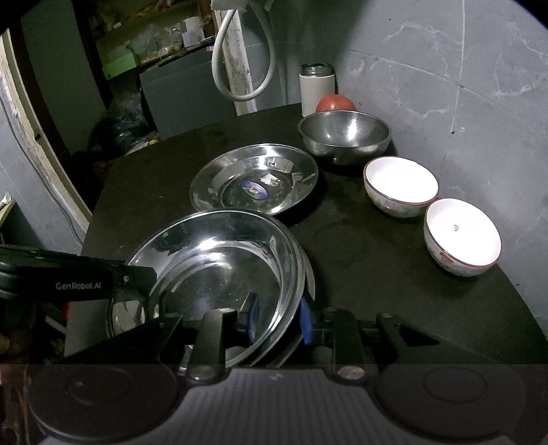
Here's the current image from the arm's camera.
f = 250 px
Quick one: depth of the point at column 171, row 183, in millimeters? The camera is 367mm from the point at column 171, row 183.
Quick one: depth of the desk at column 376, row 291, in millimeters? The camera is 208mm from the desk at column 376, row 291.
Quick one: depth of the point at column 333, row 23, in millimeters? The camera is 320mm from the point at column 333, row 23.
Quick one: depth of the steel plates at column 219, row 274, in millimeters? The camera is 211mm from the steel plates at column 219, row 274.
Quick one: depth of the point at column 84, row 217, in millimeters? The camera is 784mm from the point at column 84, row 217.
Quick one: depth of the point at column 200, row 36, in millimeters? The camera is 1330mm from the point at column 200, row 36.
